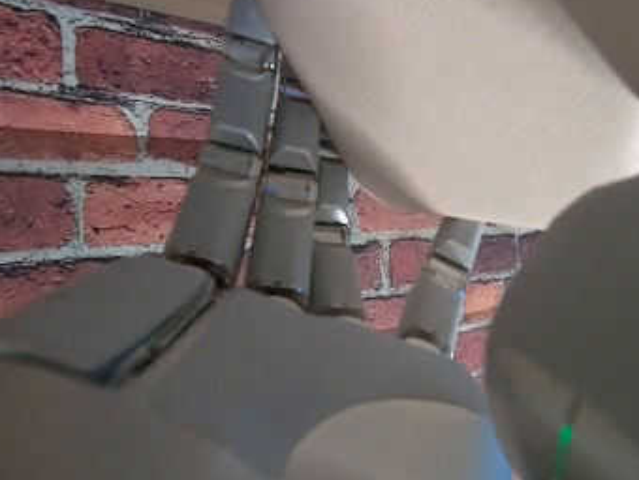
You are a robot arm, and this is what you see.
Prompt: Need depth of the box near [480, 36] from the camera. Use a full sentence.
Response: From where the picture was taken, the box near [480, 36] is about 8.3 cm away.

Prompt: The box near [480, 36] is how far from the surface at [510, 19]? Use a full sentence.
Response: The Euclidean distance from the surface at [510, 19] to the box near [480, 36] measures 0.7 cm.

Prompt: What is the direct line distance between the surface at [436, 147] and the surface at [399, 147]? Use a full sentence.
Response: The distance from the surface at [436, 147] to the surface at [399, 147] is 1.1 cm.

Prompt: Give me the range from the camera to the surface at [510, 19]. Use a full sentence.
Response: Along the camera's viewing axis, the surface at [510, 19] is 7.7 cm out.

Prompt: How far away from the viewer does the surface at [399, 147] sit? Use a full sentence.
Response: The surface at [399, 147] appears at a camera distance of 11.7 cm.

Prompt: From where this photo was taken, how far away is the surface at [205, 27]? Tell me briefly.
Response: The depth of the surface at [205, 27] is 46.0 cm.

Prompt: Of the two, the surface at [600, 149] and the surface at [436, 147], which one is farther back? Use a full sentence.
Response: Seen from the camera, of the surface at [600, 149] and the surface at [436, 147] the further one is the surface at [436, 147].

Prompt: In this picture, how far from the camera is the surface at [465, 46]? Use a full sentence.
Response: From the viewpoint of this photo, the surface at [465, 46] is 8.6 cm away.

